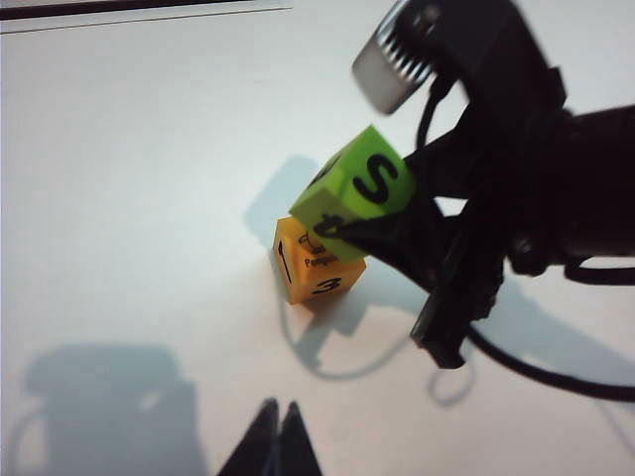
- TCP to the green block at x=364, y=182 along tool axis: 7 inches
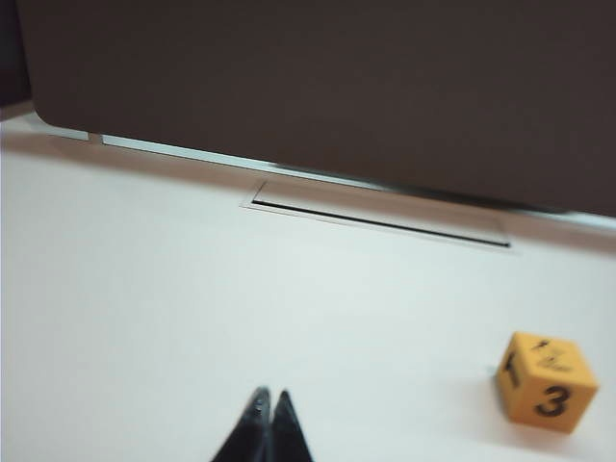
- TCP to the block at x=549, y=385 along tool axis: 7 inches
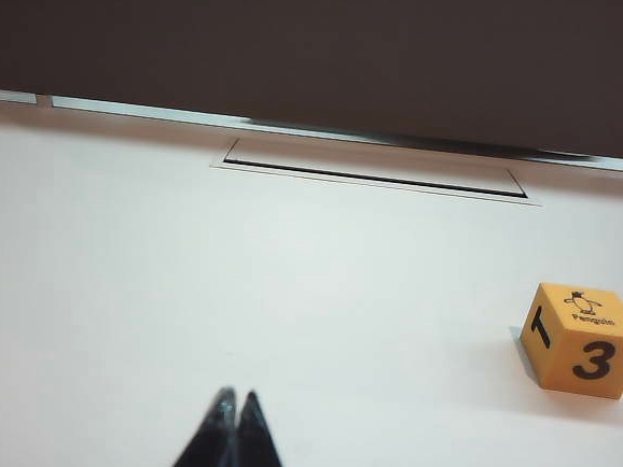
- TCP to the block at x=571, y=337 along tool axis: 6 inches
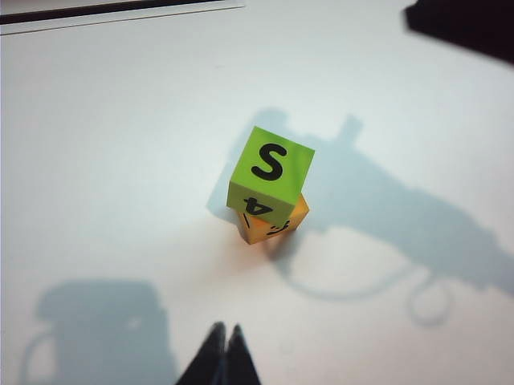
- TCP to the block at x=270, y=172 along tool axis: 7 inches
